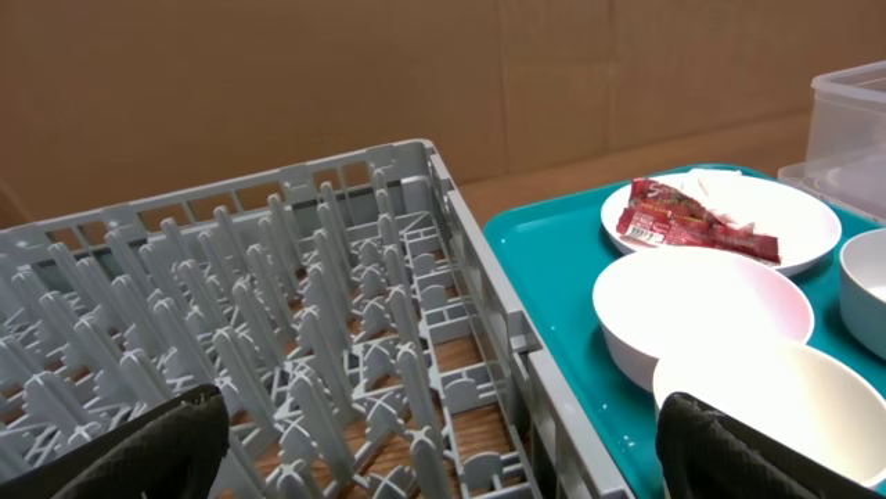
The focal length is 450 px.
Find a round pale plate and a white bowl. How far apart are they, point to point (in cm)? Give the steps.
Round pale plate: at (792, 216), depth ≈ 40.3 cm
White bowl: at (679, 295), depth ≈ 31.6 cm
Gap in the image plane ≈ 16.2 cm
Depth gap = 40.3 - 31.6 = 8.7 cm
Straight-line distance = √(gap in the image plane² + depth gap²) = √(16.2² + 8.7²) = 18.4 cm
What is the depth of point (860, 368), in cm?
27.1
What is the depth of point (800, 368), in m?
0.18
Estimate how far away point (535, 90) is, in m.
0.58
